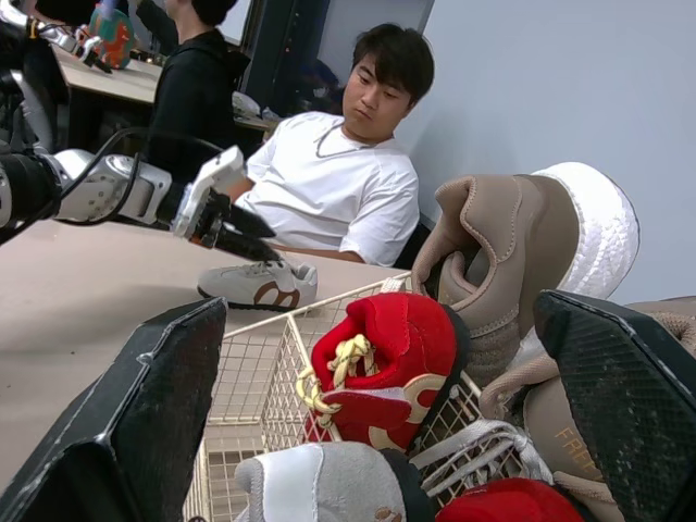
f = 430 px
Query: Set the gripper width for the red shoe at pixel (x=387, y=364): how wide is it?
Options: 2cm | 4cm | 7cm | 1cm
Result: 7cm
